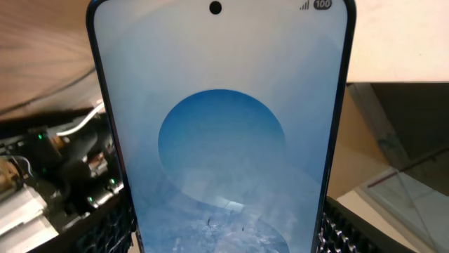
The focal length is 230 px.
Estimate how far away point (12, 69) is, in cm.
25.6
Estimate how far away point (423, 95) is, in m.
0.671
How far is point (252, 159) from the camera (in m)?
0.082
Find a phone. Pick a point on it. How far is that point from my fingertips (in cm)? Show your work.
Where the fingertips would meet: pixel (223, 207), depth ≈ 9.5 cm
Phone: pixel (222, 70), depth ≈ 7.1 cm
Ahead = object depth − fingertip depth = 7.1 − 9.5 = -2.4 cm
Right of the fingertips ≈ 0.0 cm
Down from the fingertips ≈ -5.1 cm
Distance = √(ahead² + right² + down²) = √((-2.4)² + 0.0² + (-5.1)²) = 5.6 cm
